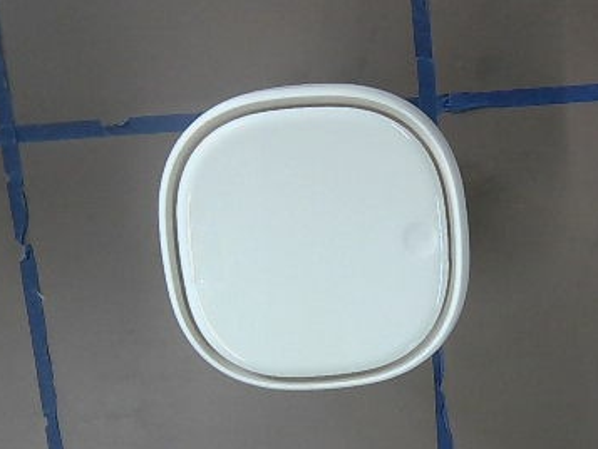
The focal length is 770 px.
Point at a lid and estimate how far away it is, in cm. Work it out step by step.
Position in the image: (314, 237)
Edges: (300, 88), (327, 388)
Size in the image = √((327 - 300)² + (388 - 88)²) = 301 px
Actual size ≈ 12.9 cm
Depth = focal length × actual size / size in the image = 770 × 12.9 / 301 = 33.0 cm
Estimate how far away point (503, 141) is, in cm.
46.0
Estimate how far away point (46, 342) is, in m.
0.475
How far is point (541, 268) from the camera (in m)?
0.476
